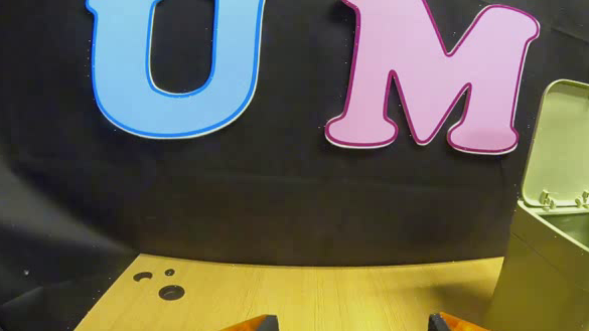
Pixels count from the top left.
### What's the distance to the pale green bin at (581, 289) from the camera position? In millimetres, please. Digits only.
195

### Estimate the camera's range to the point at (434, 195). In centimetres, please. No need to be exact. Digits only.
53

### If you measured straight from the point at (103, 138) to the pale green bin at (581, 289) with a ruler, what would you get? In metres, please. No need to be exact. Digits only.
0.71

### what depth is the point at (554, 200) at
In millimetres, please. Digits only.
339

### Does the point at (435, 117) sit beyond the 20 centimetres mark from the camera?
yep

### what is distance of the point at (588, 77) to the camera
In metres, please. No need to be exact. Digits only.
0.41

